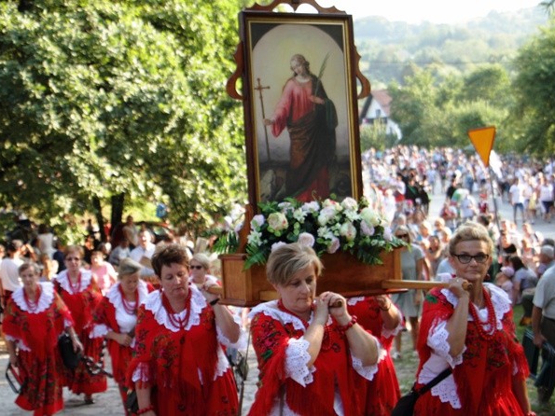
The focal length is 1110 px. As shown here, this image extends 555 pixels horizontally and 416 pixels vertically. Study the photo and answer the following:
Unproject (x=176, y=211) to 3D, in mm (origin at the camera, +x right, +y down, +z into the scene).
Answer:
(-2088, 68, 23022)

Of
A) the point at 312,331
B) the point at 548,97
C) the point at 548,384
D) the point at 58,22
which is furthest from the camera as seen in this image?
the point at 548,97

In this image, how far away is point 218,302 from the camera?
288 inches

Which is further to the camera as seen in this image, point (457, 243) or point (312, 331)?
point (457, 243)

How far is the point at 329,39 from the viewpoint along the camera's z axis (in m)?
7.47

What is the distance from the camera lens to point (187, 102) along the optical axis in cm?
2093

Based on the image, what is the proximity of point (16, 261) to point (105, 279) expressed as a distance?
3136 millimetres

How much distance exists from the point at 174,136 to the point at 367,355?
643 inches

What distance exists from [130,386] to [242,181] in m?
15.3

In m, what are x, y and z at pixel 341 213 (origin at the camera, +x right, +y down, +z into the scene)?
(0.41, 0.03, 7.04)

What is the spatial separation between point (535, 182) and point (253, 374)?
29417 mm

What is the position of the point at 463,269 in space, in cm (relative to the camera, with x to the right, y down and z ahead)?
(104, 34, 620)

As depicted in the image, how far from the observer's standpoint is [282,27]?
7332 mm

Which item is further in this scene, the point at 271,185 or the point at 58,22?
the point at 58,22

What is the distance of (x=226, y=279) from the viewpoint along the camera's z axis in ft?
23.3

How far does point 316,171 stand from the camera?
7.45 metres

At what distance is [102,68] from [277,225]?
1436 cm

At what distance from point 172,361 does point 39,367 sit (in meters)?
4.72

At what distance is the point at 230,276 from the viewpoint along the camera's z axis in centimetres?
704

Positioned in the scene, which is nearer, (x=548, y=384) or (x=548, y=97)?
(x=548, y=384)

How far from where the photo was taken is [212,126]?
22.3 m

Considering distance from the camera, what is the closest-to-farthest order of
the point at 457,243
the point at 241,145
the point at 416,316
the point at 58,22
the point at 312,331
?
the point at 312,331, the point at 457,243, the point at 416,316, the point at 58,22, the point at 241,145

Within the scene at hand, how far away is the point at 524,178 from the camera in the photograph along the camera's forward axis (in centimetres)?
4385
